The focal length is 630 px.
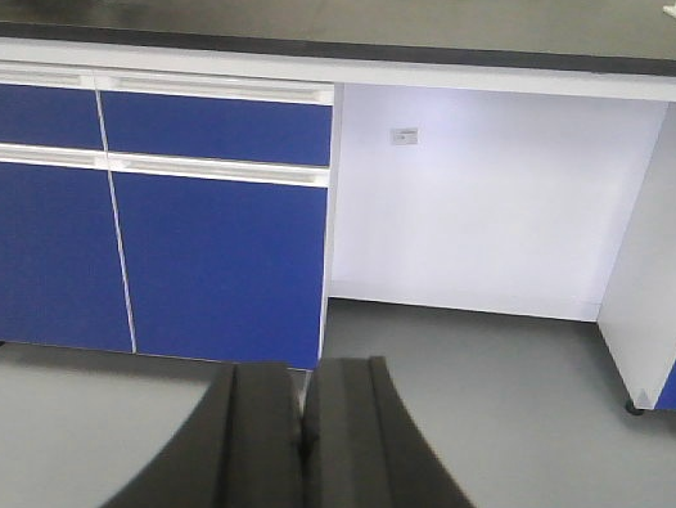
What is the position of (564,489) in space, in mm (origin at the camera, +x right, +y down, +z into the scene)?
(395, 411, 1151)

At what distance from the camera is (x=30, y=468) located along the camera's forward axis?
1128mm

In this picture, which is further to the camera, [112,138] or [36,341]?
[36,341]

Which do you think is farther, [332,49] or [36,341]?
[36,341]

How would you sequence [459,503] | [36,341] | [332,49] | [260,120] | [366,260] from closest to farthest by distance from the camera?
1. [459,503]
2. [332,49]
3. [260,120]
4. [36,341]
5. [366,260]

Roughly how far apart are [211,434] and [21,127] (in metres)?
1.13

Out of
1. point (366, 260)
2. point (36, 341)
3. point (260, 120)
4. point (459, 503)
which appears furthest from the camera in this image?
point (366, 260)

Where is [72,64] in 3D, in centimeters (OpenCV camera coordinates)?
(-42.4, -30.3, 99.9)

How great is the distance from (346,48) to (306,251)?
36.9 centimetres

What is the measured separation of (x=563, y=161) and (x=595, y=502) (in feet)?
2.19

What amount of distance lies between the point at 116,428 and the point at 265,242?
0.47 m

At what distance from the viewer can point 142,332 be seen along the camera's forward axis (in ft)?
4.18

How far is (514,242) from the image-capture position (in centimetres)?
148.6

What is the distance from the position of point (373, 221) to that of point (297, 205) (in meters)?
0.42

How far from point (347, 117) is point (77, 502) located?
35.54 inches

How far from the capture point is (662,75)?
0.93 metres

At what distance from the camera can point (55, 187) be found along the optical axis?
1119mm

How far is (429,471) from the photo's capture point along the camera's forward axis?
0.09 meters

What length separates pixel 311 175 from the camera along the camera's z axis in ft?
3.50

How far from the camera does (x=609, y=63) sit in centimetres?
94.2

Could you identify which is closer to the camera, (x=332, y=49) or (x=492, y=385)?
(x=332, y=49)

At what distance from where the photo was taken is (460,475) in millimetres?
1174

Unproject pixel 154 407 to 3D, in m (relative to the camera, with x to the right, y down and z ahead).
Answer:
(-0.368, 0.308, 1.269)
